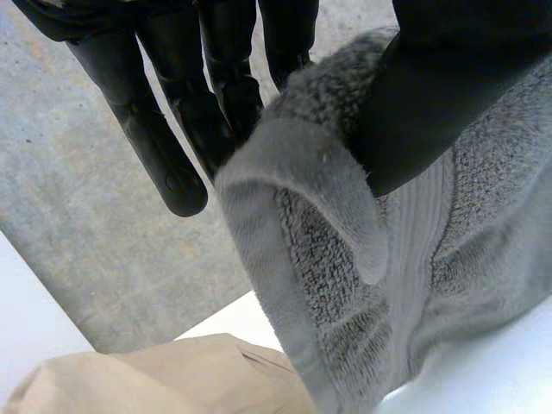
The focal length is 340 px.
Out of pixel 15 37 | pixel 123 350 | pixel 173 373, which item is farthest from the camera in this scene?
pixel 123 350

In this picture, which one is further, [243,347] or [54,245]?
[54,245]

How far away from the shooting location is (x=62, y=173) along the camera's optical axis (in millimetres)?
598

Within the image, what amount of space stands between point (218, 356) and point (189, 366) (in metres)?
0.04

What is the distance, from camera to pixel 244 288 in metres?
0.74

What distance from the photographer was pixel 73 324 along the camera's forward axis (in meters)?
0.65

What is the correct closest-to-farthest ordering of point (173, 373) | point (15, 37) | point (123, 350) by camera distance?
1. point (173, 373)
2. point (15, 37)
3. point (123, 350)

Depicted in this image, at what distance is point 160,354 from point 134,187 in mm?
326

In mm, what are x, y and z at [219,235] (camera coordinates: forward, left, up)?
(701, 118, -54)

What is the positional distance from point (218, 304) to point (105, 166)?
355 mm

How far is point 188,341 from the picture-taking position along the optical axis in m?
0.50

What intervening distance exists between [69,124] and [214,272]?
1.263ft

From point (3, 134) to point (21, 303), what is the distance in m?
0.29

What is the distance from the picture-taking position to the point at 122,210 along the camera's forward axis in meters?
0.64

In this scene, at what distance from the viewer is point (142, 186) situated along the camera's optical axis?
2.109ft

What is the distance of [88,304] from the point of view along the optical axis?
0.65m

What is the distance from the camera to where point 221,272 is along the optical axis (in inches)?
28.09

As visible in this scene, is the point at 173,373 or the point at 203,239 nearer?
the point at 173,373

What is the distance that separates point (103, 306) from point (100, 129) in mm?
338

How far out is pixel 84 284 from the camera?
0.64 meters

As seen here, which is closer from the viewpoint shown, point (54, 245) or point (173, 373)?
point (173, 373)

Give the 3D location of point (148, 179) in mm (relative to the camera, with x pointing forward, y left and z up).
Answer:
(644, 244, 57)

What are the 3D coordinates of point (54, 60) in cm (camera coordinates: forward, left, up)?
(56.8, 37.6, 25.3)
